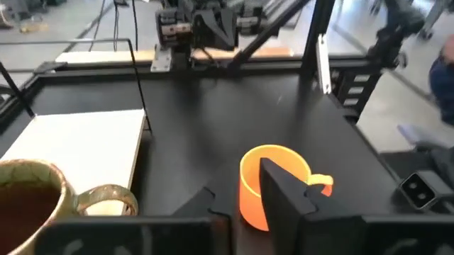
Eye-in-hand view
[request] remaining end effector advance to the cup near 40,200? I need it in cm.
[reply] 7.6
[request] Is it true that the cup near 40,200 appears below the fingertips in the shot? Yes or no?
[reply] yes
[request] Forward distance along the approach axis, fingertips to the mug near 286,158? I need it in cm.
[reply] 17.4
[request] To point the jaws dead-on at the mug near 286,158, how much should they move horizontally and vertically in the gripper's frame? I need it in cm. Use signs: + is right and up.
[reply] [6.4, -8.3]
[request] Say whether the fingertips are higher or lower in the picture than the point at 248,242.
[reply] higher
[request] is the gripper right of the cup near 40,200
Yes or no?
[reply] yes
